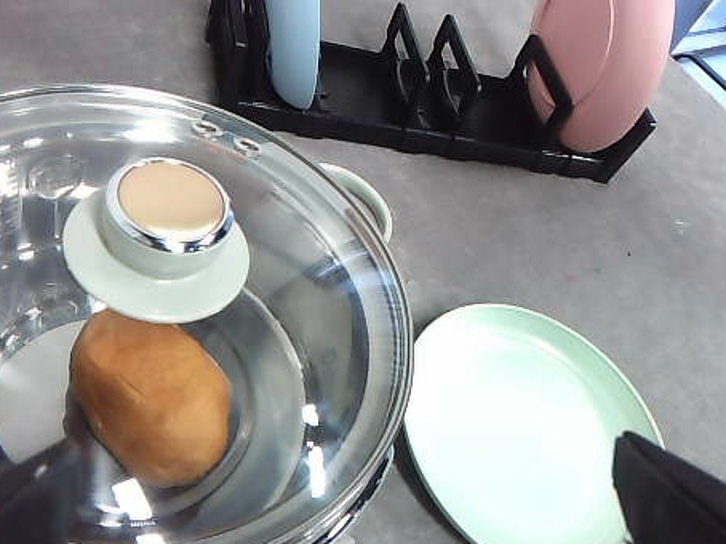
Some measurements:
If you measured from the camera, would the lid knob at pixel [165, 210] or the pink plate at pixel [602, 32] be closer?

lid knob

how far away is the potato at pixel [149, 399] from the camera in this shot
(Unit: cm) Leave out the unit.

32

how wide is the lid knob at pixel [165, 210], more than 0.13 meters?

No.

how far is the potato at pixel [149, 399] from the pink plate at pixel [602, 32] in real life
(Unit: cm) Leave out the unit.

51

